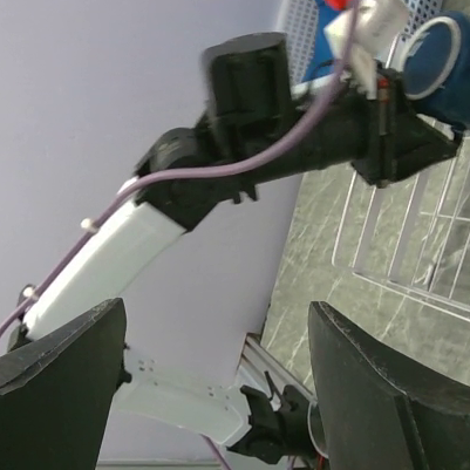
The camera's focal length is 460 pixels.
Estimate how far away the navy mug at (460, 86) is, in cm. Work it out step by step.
Actual size ≈ 9.9 cm
Endpoints: (454, 12), (464, 130)
Size in the image = sqrt((464 - 454)^2 + (130 - 12)^2) = 118 px
Distance = focal length * actual size / size in the image = 460 * 9.9 / 118 = 38.6 cm
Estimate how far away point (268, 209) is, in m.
0.918
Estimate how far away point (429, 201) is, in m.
0.574
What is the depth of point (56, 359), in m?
0.093
